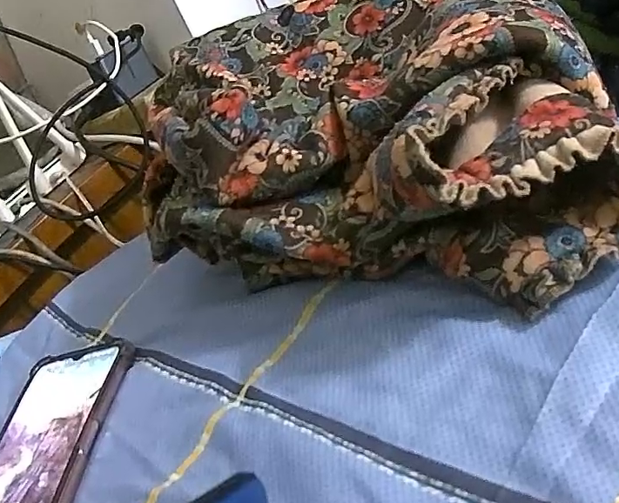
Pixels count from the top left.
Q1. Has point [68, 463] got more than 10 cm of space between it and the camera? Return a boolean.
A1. true

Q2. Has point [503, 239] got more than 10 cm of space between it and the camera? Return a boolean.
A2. true

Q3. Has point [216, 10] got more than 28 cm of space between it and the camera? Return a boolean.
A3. true

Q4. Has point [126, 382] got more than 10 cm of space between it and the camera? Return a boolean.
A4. true

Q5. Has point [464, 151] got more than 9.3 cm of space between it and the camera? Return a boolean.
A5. true

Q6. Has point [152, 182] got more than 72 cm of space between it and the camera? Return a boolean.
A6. false

